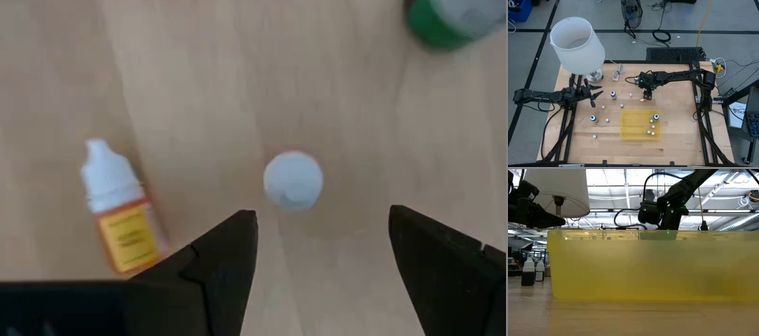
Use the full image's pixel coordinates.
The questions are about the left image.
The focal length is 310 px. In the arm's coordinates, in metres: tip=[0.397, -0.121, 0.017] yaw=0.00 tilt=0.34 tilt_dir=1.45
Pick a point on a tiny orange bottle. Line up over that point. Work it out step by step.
Tiny orange bottle: at (120, 220)
Going straight down, the gripper lands at: (320, 209)
Error right in the picture: about -0.069 m
Error up in the picture: about -0.001 m
Picture right, in the arm's axes = (cos(yaw), sin(yaw)) = (cos(0.00), sin(0.00)) = (1.000, 0.000)
Picture up, in the arm's axes = (-sin(yaw), cos(yaw)) = (0.000, 1.000)
Move = error right * picture right + error up * picture up = -0.069 * (1.000, 0.000) + (-0.001) * (0.000, 1.000) = (-0.069, -0.001) m
Goal = tip + move = (0.397, -0.121) + (-0.069, -0.001) = (0.328, -0.122) m
Distance to move = sqrt((-0.069)^2 + (-0.001)^2) = 0.069 m
Lined up to begin with (within 0.02 m)? 0.069 >= 0.02, so no
